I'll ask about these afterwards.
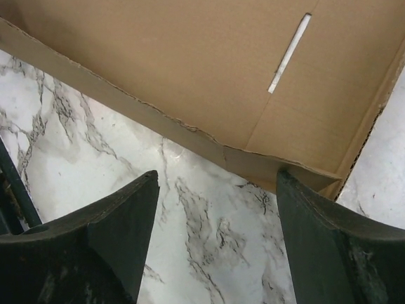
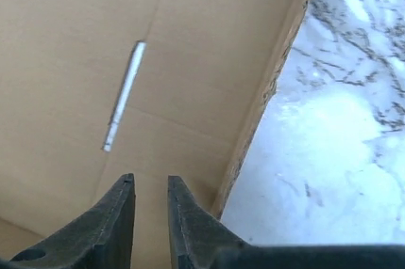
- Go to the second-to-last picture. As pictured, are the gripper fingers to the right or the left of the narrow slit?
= left
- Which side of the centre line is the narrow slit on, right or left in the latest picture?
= left
